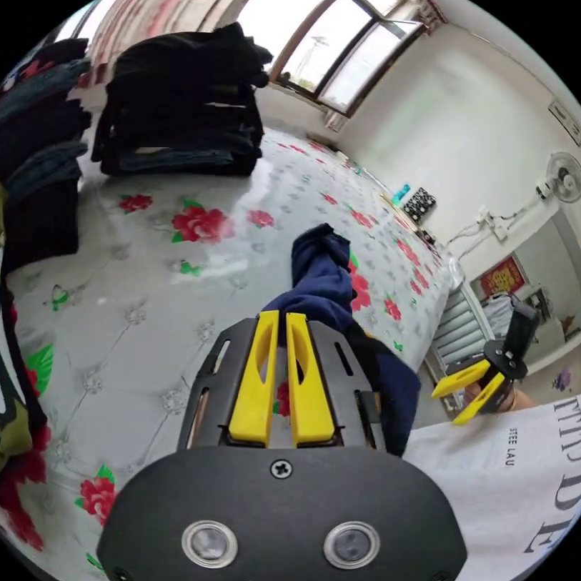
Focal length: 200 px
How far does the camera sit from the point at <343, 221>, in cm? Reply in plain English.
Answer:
The estimated depth of the point at <343, 221> from the camera is 71.4 cm.
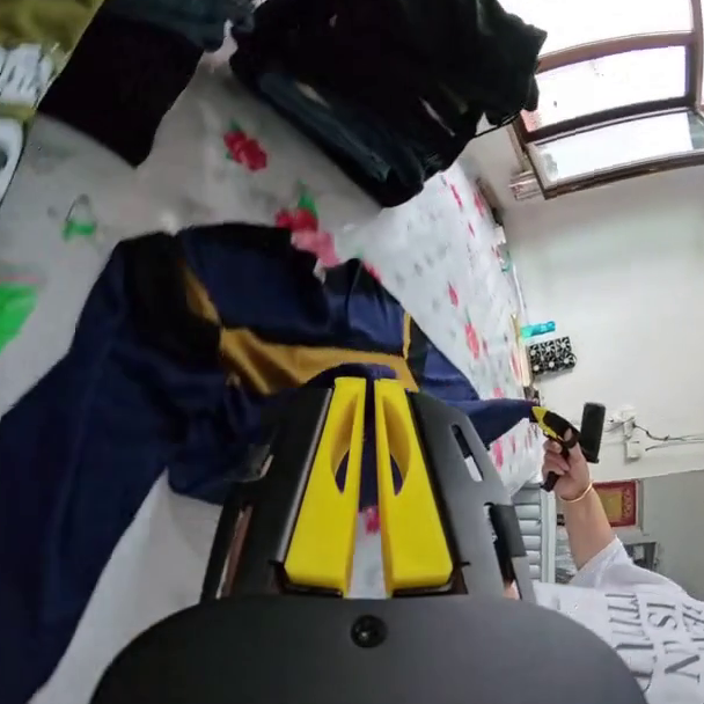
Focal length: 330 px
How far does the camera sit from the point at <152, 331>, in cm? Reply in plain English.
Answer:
The estimated depth of the point at <152, 331> from the camera is 25.4 cm.
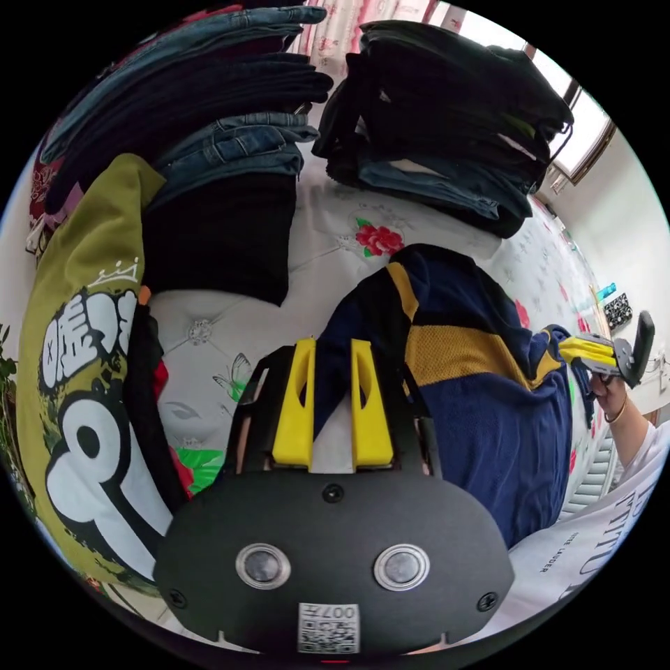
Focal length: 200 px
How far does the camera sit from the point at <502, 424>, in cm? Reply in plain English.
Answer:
The estimated depth of the point at <502, 424> from the camera is 18.8 cm.
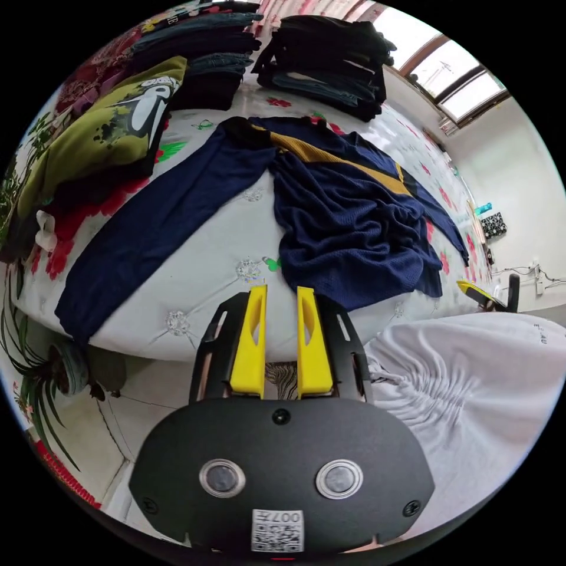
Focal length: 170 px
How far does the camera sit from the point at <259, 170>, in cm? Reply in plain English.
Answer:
The estimated depth of the point at <259, 170> from the camera is 22.3 cm.
